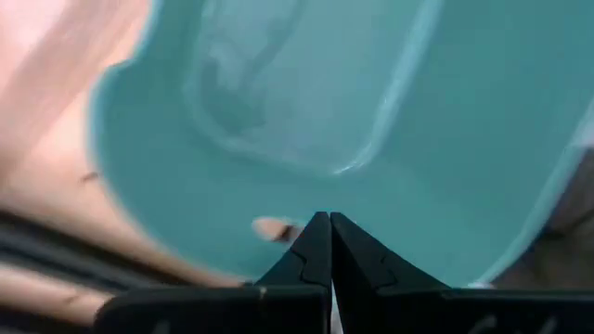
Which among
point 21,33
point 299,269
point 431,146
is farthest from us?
point 431,146

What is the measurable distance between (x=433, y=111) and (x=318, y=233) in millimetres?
164

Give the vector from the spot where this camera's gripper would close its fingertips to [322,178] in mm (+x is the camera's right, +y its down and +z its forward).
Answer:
(8, -13, 127)

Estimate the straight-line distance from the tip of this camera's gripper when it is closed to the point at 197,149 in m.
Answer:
0.118

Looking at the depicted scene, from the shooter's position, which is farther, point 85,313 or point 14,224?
point 85,313

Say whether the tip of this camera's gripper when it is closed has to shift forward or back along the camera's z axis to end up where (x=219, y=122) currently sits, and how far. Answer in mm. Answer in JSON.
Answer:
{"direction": "forward", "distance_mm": 87}

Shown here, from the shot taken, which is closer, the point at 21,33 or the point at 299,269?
the point at 299,269

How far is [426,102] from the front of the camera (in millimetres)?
215

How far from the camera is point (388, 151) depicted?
23.6 centimetres

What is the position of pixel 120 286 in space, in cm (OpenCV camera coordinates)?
(-11.2, 7.3, 18.6)

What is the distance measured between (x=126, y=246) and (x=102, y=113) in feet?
0.291

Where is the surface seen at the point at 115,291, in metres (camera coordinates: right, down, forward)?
(-0.115, 0.076, 0.186)

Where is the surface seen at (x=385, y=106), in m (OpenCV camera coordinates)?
(0.067, -0.050, 0.233)

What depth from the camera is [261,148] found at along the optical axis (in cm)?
21.4

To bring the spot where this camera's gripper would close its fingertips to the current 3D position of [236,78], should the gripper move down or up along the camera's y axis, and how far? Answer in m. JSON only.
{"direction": "up", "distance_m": 0.077}

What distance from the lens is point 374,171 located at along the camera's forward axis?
0.783 ft

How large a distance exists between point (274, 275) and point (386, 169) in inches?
7.38

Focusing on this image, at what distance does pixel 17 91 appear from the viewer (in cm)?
15.2

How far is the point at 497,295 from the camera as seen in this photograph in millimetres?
35

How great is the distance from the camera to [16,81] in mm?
151

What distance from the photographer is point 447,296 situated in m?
0.035

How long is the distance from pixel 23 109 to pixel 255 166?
0.131 m

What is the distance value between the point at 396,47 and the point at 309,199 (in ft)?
0.424

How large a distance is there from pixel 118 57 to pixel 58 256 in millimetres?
117

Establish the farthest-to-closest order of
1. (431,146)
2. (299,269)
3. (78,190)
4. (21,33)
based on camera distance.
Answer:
(431,146) → (78,190) → (21,33) → (299,269)

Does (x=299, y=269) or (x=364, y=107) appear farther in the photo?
(x=364, y=107)

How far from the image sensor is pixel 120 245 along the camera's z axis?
0.196 m
